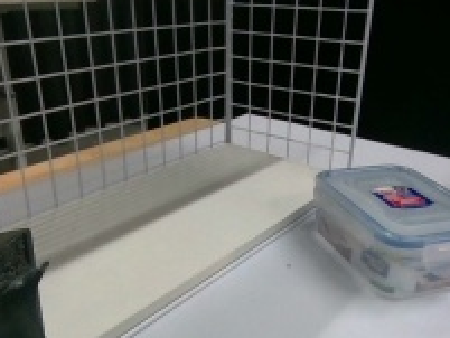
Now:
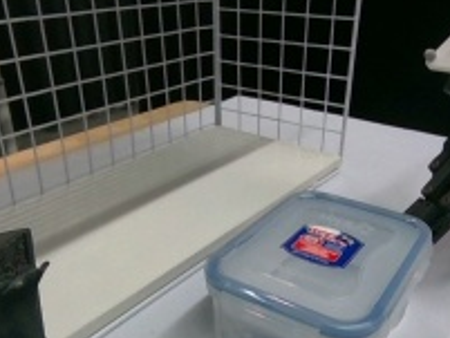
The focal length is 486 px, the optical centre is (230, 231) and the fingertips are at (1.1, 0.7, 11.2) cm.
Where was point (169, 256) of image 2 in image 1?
[180, 270]
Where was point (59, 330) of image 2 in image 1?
out of view
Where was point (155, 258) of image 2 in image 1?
[167, 272]
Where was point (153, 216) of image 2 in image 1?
[164, 230]
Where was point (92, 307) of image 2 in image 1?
[105, 319]
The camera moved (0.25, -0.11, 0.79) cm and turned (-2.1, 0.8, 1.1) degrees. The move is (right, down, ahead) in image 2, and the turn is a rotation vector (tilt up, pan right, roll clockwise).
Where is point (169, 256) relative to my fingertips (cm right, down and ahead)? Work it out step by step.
Match in image 1: (180, 270)
Lens distortion: small
Corrected for the turn = (180, 270) rotated by (2.1, -0.8, -1.1) degrees = (174, 253)
Disparity in x = 174 − 169 = 5 px, too small to triangulate
Depth by eye ≈ 31.8 cm
Right of the camera = (x − centre x) × depth / focal length = (169 − 230) × 31.8 / 486 = -4.0 cm
Down from the camera = (y − centre y) × depth / focal length = (256 − 231) × 31.8 / 486 = 1.6 cm
Offset = (right, down, depth) − fingertips = (-4.0, 1.6, 31.8) − (1.1, 0.7, 11.2) = (-5.1, 0.9, 20.6) cm
Between the fingers? no
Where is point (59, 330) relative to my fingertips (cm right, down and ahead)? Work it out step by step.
Match in image 1: out of view, so can't triangulate
Depth by eye ≈ 25.4 cm
Right of the camera = (x − centre x) × depth / focal length = (59 − 230) × 25.4 / 486 = -8.9 cm
Down from the camera = (y − centre y) × depth / focal length = (330 − 231) × 25.4 / 486 = 5.2 cm
Offset = (right, down, depth) − fingertips = (-8.9, 5.2, 25.4) − (1.1, 0.7, 11.2) = (-10.0, 4.5, 14.2) cm
Between the fingers? no
